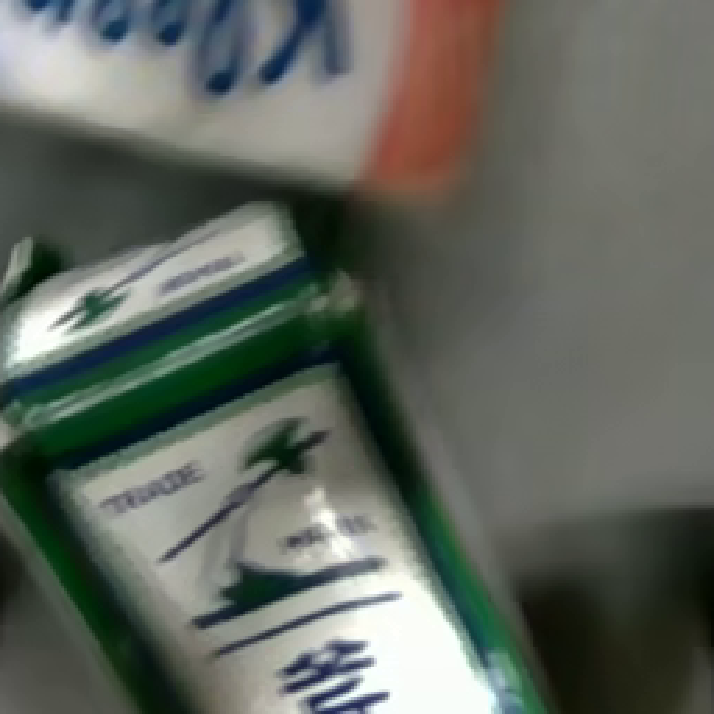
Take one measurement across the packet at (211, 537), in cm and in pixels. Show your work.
Actual span ~ 2.8 cm
Endpoints: (74, 602), (414, 441)
Span in the image = sqrt((414 - 74)**2 + (602 - 441)**2) = 376 px
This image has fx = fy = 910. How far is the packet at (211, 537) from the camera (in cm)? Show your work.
Distance from the camera = focal length * actual span / span in the image = 910 * 2.8 / 376 = 6.8 cm
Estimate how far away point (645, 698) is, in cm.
10.3
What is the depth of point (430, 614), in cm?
6.9
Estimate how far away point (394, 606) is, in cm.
6.9
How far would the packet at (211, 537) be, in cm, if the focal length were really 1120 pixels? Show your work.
Distance from the camera = focal length * actual span / span in the image = 1120 * 2.8 / 376 = 8.3 cm
